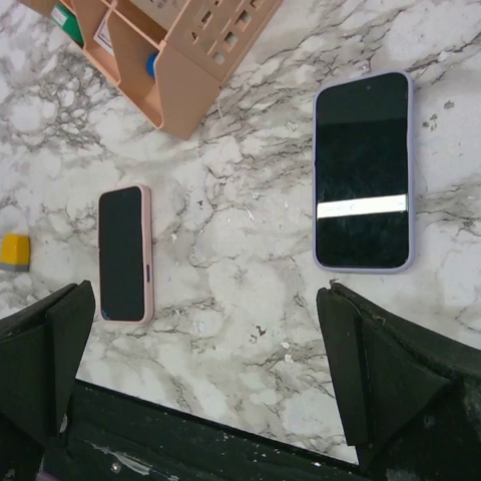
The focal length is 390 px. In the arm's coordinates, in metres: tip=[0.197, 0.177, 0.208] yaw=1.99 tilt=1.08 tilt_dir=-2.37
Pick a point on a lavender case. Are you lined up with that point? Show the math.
Lavender case: pixel (364, 170)
Going straight down, the gripper lands at: (351, 288)
Error right in the picture ≈ 0.018 m
Error up in the picture ≈ 0.088 m
Picture right, in the arm's axes = (cos(yaw), sin(yaw)) = (cos(1.99), sin(1.99)) = (-0.407, 0.913)
Picture up, in the arm's axes = (-sin(yaw), cos(yaw)) = (-0.913, -0.407)
Move = error right · picture right + error up · picture up = 0.018 · (-0.407, 0.913) + 0.088 · (-0.913, -0.407) = (-0.088, -0.019) m
New position = tip + move = (0.197, 0.177) + (-0.088, -0.019) = (0.109, 0.158) m
Distance to move = √((-0.088)² + (-0.019)²) = 0.090 m
Lined up (within 0.02 m)? 0.090 ≥ 0.02, so no
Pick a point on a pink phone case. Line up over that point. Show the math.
Pink phone case: pixel (123, 253)
Going straight down, the gripper lands at: (351, 288)
Error right in the picture ≈ -0.240 m
Error up in the picture ≈ 0.041 m
Picture right, in the arm's axes = (cos(yaw), sin(yaw)) = (cos(1.99), sin(1.99)) = (-0.407, 0.913)
Picture up, in the arm's axes = (-sin(yaw), cos(yaw)) = (-0.913, -0.407)
Move = error right · picture right + error up · picture up = -0.240 · (-0.407, 0.913) + 0.041 · (-0.913, -0.407) = (0.060, -0.236) m
New position = tip + move = (0.197, 0.177) + (0.060, -0.236) = (0.257, -0.059) m
Distance to move = √(0.060² + (-0.236)²) = 0.244 m
Already lined up (within 0.02 m)? 0.244 ≥ 0.02, so no
